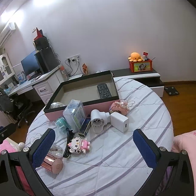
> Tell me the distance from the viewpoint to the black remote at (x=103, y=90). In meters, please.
around 0.374 meters
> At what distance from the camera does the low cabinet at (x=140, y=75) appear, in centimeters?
around 109.4 centimeters
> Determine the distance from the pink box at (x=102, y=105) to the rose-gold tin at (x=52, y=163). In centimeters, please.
around 21.0 centimeters
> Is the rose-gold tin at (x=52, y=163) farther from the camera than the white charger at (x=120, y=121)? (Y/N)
N
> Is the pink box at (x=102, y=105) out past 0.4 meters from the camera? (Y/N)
N
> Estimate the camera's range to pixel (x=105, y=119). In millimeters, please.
around 243 millimeters
